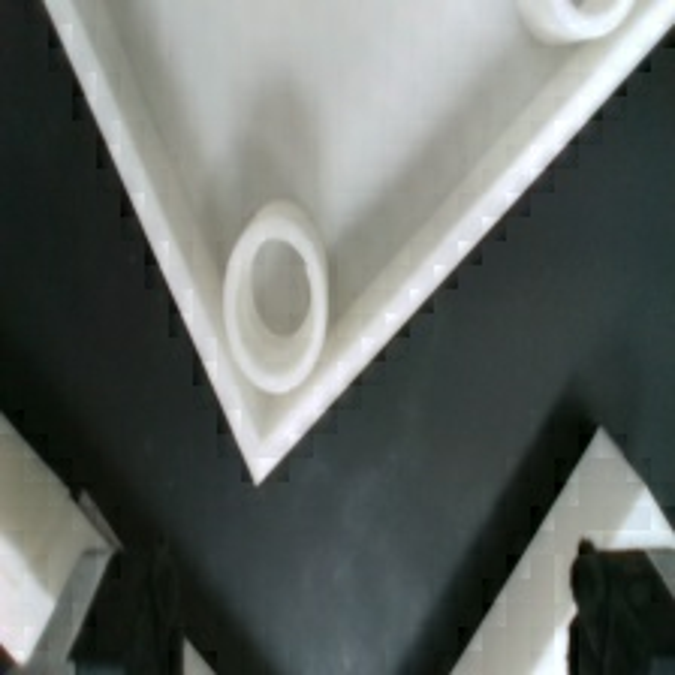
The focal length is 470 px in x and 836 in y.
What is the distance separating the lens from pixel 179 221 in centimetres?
15.3

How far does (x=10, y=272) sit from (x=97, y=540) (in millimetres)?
63

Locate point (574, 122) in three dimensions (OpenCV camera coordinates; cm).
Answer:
(6.9, -3.5, 14.2)

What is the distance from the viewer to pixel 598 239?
0.179 meters

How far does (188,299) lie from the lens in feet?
0.481

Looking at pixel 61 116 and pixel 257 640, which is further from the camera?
pixel 257 640

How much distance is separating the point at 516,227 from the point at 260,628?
135 mm

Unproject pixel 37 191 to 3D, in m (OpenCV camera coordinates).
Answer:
(-0.106, -0.028, 0.167)

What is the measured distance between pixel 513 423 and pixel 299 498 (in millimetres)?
87

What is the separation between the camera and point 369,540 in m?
0.194

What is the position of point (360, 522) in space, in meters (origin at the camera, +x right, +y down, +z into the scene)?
(0.007, 0.043, 0.193)

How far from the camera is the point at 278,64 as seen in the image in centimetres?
16.2

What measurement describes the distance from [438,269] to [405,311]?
0.041 feet

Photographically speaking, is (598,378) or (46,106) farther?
(598,378)

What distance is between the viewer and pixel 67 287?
173 mm

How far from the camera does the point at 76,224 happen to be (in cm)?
16.9

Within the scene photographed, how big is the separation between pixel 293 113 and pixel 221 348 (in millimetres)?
52

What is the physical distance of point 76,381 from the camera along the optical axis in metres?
0.178

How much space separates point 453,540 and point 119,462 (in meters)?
0.133

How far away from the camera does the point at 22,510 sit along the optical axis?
163 millimetres

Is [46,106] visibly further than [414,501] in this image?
No
